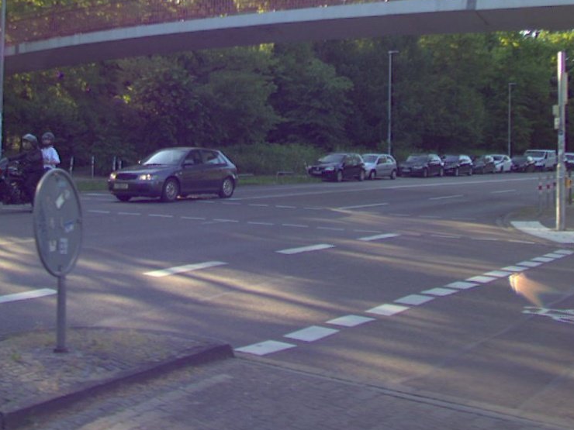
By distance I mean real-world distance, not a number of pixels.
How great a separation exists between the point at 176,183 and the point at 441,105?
51.8 metres

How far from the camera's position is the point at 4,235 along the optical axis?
1106 centimetres

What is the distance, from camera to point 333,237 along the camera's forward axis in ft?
43.3

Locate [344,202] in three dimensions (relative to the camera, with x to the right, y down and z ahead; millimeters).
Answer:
(1415, -345, 20443)

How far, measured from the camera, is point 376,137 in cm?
5622

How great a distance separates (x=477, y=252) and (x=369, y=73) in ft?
179

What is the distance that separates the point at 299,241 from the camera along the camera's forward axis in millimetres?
12392

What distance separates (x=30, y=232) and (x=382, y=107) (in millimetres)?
47602

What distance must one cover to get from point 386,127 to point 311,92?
7.81m

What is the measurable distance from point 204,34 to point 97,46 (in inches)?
216

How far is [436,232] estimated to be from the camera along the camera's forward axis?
15.0m

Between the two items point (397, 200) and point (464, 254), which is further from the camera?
point (397, 200)

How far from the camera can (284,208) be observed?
18086mm

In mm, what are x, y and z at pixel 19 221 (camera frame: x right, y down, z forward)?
(-4582, 147, 12885)

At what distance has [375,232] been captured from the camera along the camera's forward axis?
14335 mm

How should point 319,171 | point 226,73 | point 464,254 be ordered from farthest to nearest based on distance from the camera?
1. point 319,171
2. point 226,73
3. point 464,254

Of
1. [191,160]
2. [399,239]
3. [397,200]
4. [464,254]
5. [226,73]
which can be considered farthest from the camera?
[226,73]

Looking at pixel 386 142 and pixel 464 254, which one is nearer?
pixel 464 254

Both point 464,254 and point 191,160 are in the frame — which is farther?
point 191,160

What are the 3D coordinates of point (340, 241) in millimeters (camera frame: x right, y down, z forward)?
(821, 390, 12645)

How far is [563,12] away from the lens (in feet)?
70.5

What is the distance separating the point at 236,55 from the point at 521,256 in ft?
91.5

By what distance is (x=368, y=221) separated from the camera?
53.4ft
